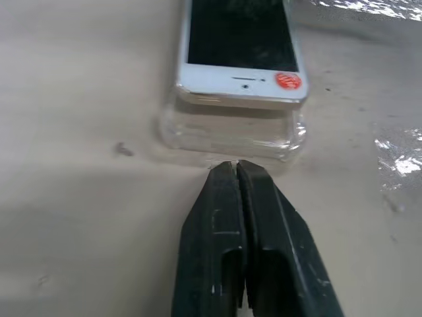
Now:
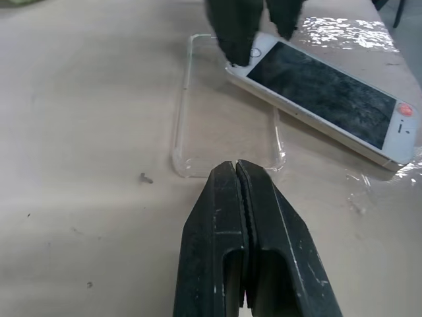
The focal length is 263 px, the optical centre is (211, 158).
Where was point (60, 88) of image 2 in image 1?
[26, 29]
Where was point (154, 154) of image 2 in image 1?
[137, 118]
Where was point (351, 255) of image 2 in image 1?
[385, 265]
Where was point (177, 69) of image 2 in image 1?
[175, 19]
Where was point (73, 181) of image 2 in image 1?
[28, 144]
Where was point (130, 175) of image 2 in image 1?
[103, 142]
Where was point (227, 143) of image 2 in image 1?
[231, 112]
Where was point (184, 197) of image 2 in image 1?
[171, 175]
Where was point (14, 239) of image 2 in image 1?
out of view
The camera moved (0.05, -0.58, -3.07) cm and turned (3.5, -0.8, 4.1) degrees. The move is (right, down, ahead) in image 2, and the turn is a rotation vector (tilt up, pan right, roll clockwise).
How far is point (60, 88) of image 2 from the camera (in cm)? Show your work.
In image 1: (26, 29)
Lens distortion: small
Corrected for the turn = (26, 29) rotated by (-3.5, 0.8, -4.1) degrees = (28, 62)
Parallax in x = 28 - 60 = -32 px
Pixels from centre = 28 - 211 = -183 px
Depth = (focal length * move right - pixels from centre * move ahead) / parallax = (263 * 0.05 - (-183) * (-3.07)) / (-32) = (13.15 - 561.81) / (-32) = -548.66 / (-32) = 17.1 cm
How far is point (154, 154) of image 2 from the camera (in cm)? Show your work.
In image 1: (137, 118)
Lens distortion: small
Corrected for the turn = (137, 118) rotated by (-3.5, 0.8, -4.1) degrees = (139, 140)
Parallax in x = 139 - 154 = -15 px
Pixels from centre = 139 - 211 = -72 px
Depth = (focal length * move right - pixels from centre * move ahead) / parallax = (263 * 0.05 - (-72) * (-3.07)) / (-15) = (13.15 - 221.04) / (-15) = -207.89 / (-15) = 13.9 cm
